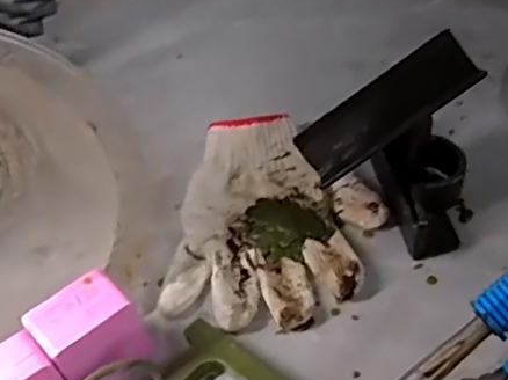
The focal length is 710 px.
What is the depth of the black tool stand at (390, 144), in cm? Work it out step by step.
Edge pixels: (323, 186), (485, 72)
True span ≈ 14.2 cm
Span in pixels = √((485 − 323)² + (186 − 72)²) = 198 px
Depth = focal length × true span ÷ span in pixels = 710 × 14.2 ÷ 198 = 50.9 cm
